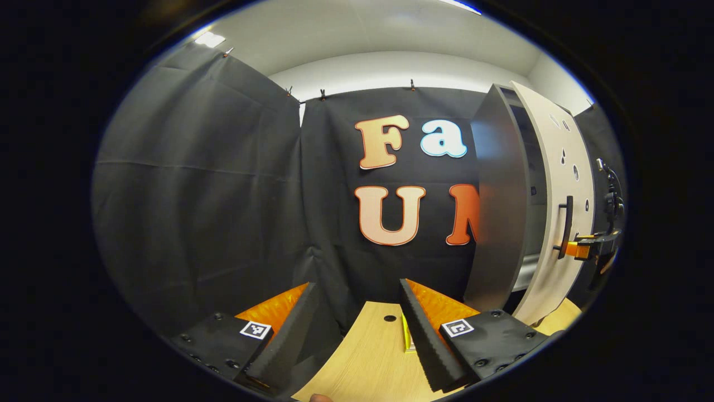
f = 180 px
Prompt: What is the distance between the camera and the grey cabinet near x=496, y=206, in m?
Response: I'd estimate 0.426 meters.

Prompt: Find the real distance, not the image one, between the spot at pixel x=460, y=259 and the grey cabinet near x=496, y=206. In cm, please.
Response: 41.7 centimeters or so.

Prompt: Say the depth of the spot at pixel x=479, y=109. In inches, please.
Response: I'd say 16.9 inches.

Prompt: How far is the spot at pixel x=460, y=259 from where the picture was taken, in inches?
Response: The depth is 28.0 inches.

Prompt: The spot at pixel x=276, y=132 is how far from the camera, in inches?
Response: Maybe 28.9 inches.

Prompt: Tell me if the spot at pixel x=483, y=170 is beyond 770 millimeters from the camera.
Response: No.

